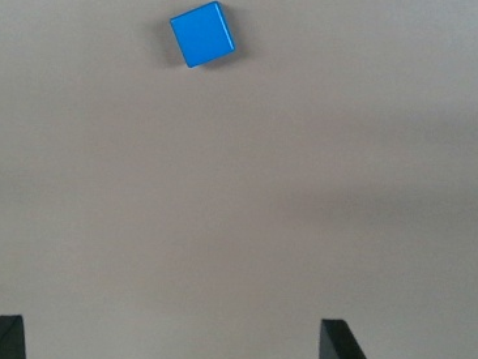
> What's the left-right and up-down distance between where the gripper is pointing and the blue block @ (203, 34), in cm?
right 0.6 centimetres, up 13.0 centimetres
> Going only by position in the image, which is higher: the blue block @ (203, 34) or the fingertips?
the blue block @ (203, 34)
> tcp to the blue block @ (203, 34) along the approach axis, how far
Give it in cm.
33.4 centimetres
